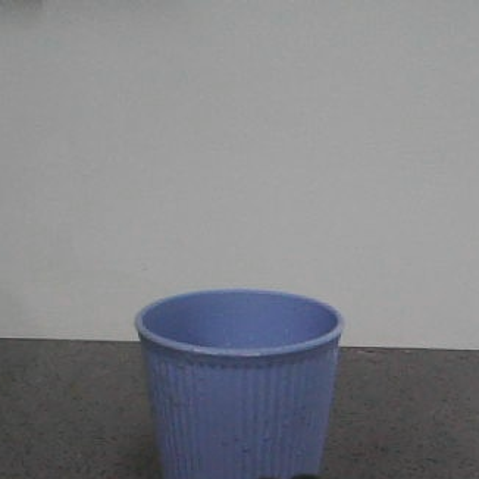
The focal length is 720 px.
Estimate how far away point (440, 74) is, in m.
0.503
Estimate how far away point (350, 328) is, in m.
0.567
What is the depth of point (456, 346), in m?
0.569
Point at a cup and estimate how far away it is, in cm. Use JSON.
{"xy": [238, 418], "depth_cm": 24.6}
